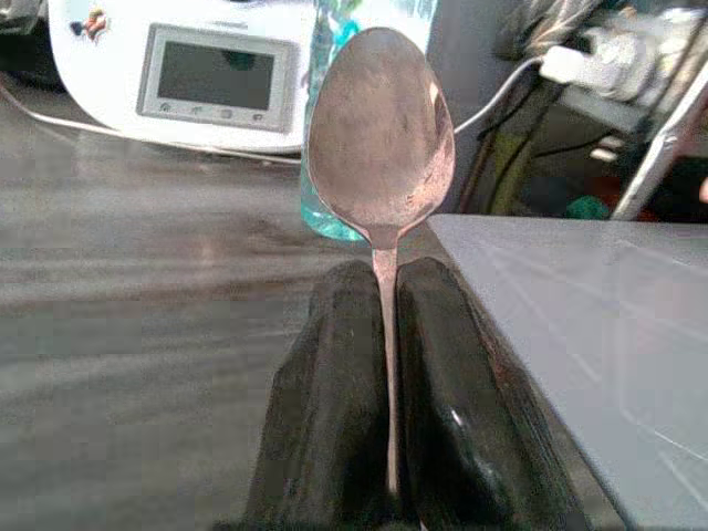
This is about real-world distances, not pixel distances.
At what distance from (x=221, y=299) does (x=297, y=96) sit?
0.713 ft

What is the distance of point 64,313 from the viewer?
0.670ft

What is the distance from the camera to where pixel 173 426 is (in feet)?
0.54

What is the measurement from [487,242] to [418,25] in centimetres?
16.2

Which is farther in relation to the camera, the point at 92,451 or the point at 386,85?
the point at 92,451

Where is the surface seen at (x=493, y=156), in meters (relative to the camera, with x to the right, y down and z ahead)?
(0.200, -0.150, 0.642)

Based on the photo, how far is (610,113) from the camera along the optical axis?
444 mm

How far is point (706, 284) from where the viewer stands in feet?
1.06

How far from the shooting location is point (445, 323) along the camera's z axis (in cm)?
7.0

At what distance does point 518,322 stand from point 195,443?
178 mm

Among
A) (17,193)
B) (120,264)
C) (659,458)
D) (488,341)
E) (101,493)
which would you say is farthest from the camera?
(17,193)

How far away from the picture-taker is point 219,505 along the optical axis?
0.467 feet

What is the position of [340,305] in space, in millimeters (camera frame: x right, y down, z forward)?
(-2, 7, 74)

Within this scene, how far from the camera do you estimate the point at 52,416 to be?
16.0 centimetres

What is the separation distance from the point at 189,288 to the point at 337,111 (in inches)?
5.85

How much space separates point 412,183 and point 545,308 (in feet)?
0.61

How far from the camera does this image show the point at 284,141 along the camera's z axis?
14.59 inches

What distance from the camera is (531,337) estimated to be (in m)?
0.24

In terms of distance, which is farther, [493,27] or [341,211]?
[493,27]

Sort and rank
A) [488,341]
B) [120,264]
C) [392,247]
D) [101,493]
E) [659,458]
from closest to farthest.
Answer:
[488,341]
[392,247]
[101,493]
[659,458]
[120,264]

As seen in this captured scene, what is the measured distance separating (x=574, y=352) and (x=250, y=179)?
10.40 inches

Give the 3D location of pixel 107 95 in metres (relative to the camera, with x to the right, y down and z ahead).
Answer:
(-0.200, -0.134, 0.359)

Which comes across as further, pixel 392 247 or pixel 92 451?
pixel 92 451
